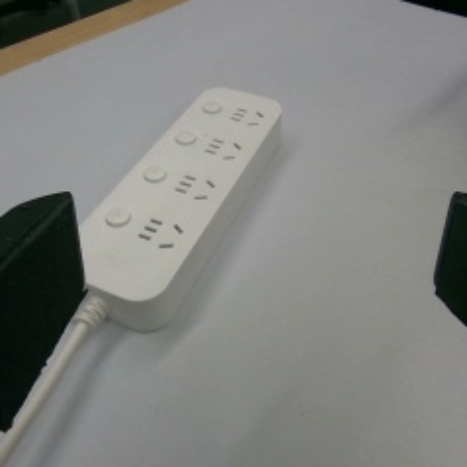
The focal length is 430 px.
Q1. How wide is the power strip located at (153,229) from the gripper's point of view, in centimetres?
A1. 7.4cm.

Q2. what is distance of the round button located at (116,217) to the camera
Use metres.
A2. 0.252m.

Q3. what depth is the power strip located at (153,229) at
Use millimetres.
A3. 248mm.

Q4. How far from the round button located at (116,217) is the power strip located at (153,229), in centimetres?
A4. 2.4cm.

